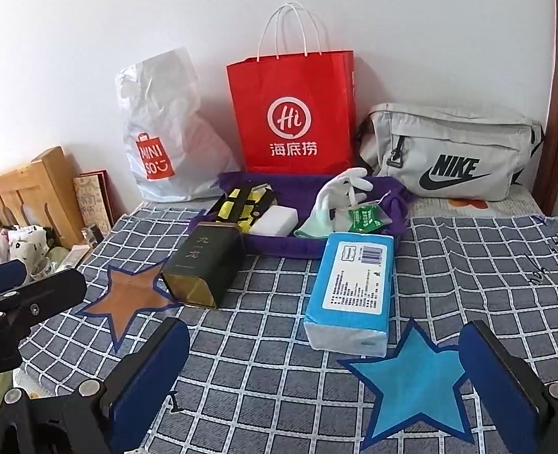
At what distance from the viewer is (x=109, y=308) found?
0.454m

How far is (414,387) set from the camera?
28.1cm

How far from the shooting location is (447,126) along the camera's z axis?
1.666 ft

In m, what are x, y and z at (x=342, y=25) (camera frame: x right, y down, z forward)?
(0.118, -0.420, 0.555)

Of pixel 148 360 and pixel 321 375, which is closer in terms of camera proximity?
pixel 148 360

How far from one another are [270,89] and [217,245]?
0.313m

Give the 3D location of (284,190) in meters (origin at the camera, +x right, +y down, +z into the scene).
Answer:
(0.011, -0.075, 0.649)

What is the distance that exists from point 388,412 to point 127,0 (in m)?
0.983

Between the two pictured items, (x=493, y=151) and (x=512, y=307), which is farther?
(x=493, y=151)

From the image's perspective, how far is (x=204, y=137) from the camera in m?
0.620

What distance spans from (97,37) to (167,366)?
948mm

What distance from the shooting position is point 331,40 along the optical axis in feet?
1.900

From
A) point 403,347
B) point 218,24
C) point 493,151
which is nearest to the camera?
point 403,347

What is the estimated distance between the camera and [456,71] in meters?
0.543

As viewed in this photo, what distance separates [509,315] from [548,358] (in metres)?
0.084

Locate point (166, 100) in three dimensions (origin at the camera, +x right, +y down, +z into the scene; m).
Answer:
(-0.220, -0.236, 0.546)

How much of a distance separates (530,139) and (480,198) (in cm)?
17.4

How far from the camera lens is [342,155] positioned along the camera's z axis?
603 mm

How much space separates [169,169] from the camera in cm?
61.8

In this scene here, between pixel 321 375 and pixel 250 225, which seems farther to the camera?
pixel 250 225

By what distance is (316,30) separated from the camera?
0.570 metres

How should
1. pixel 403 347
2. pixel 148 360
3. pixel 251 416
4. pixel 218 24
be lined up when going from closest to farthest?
1. pixel 148 360
2. pixel 251 416
3. pixel 403 347
4. pixel 218 24

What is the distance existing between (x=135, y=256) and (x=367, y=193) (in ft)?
1.513
